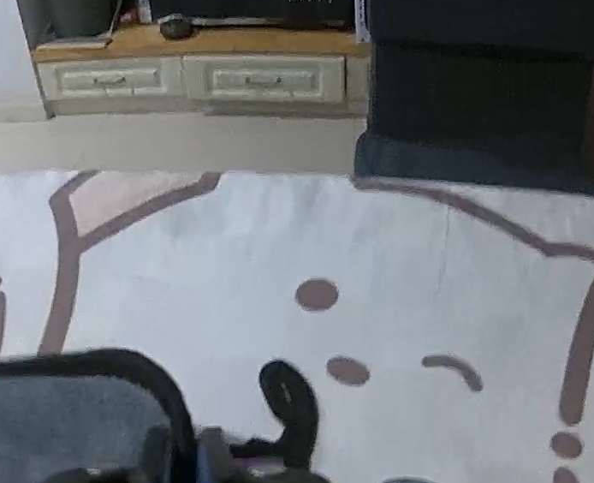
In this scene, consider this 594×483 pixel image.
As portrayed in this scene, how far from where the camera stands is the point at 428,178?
923 millimetres

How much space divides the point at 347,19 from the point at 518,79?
982 mm

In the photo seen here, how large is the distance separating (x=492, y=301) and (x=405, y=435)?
86 millimetres

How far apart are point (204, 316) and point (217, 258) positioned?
1.53 inches

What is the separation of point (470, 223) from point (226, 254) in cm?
12.9

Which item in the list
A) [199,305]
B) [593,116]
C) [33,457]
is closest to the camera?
[33,457]

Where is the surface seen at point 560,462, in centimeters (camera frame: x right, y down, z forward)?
(10.4, 8.1, 22.0)

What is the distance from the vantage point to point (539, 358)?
26.1 cm

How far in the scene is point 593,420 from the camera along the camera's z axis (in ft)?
0.770

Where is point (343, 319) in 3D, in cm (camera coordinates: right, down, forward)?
(2.1, 3.4, 27.9)

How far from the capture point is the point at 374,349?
26.5cm

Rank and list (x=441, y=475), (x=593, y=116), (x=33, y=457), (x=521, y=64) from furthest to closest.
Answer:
1. (x=593, y=116)
2. (x=521, y=64)
3. (x=441, y=475)
4. (x=33, y=457)

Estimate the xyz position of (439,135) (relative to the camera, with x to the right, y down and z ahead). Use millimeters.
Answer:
(233, -171, 1006)

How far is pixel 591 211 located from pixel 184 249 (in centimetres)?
23.0

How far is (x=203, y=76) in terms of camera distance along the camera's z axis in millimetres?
1883

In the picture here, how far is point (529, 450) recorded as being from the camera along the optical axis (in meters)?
0.226

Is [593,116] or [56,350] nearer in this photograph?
[56,350]

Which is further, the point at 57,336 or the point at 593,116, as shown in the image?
the point at 593,116

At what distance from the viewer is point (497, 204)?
1.131 feet

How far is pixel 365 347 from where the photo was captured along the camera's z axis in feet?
0.873

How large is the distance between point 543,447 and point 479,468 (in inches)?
1.15

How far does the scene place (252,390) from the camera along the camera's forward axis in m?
0.249

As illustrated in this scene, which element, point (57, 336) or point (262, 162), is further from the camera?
point (262, 162)
